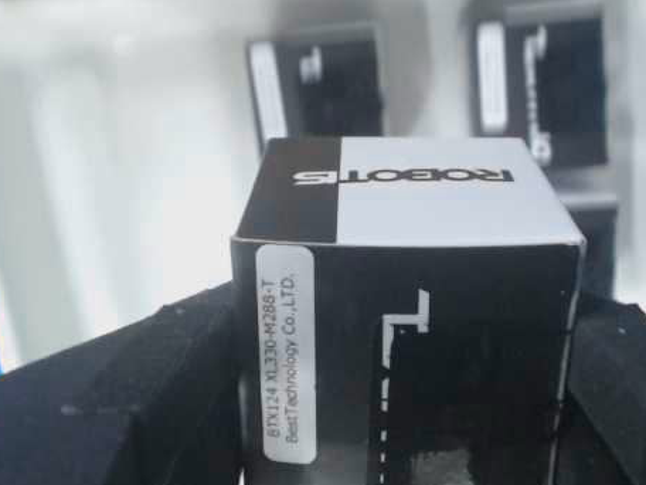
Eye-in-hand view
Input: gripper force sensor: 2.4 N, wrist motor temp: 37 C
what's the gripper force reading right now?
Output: The gripper force sensor reads 2.4 N.
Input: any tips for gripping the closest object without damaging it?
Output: Grip it evenly on opposite sides with light force so the thin carton doesn't crush.
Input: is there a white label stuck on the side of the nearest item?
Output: Yes, there's a white label with printed text on its side.
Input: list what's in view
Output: ROBOTIS boxes, black gripper fingers, pale blurry surface
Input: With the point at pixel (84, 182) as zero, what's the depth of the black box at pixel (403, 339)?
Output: Approximately -11.1 inches.
